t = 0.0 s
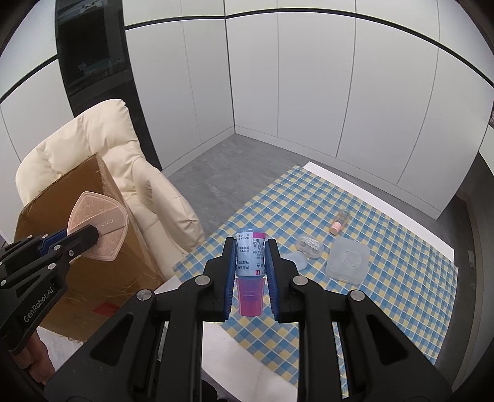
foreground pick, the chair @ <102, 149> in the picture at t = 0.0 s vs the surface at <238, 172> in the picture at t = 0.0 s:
the chair @ <102, 149> in the picture at t = 0.0 s
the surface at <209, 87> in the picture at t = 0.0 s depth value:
46.3 inches
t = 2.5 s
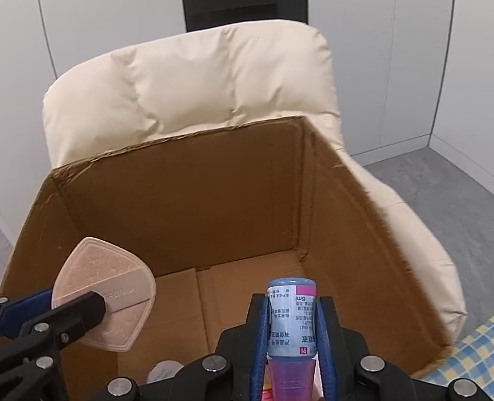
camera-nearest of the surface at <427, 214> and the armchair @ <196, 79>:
the armchair @ <196, 79>
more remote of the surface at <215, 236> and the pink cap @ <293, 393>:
the surface at <215, 236>
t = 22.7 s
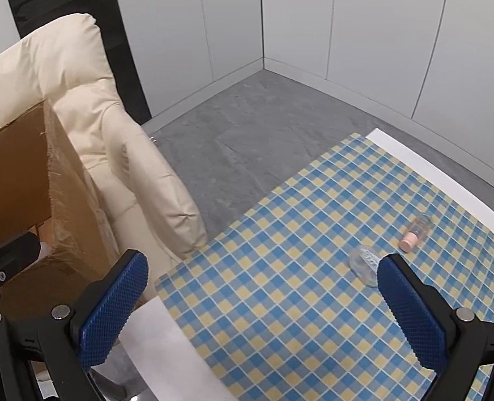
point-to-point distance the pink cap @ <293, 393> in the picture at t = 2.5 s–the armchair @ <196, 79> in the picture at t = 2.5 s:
19.1 inches
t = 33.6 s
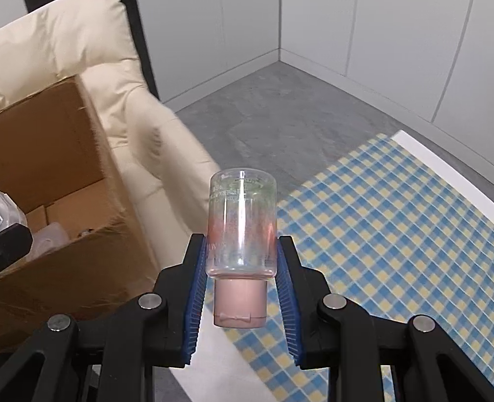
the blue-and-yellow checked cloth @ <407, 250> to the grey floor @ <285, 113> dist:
39.3 inches
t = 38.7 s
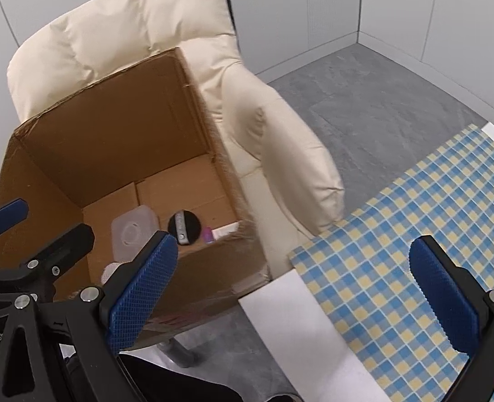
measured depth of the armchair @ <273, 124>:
14.4 inches
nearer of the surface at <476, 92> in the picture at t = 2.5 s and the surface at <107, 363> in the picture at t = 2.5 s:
the surface at <107, 363> in the picture at t = 2.5 s
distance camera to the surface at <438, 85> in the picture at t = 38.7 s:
39.8 inches
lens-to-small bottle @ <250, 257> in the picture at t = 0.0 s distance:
4.3 inches
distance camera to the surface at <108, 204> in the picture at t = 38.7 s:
18.6 inches
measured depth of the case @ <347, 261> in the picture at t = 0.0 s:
11.3 inches
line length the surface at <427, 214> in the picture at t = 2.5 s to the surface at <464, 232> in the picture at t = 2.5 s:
6.5 inches
